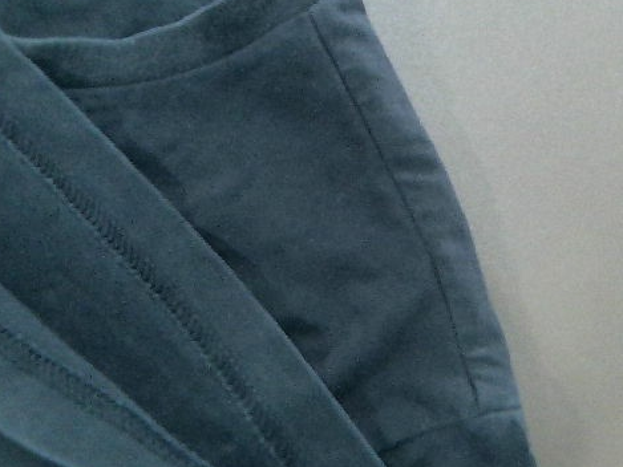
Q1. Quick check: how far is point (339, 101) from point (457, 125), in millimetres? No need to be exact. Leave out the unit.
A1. 36

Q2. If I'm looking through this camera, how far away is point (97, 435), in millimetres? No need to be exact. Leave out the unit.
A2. 170

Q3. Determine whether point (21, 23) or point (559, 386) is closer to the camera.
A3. point (559, 386)

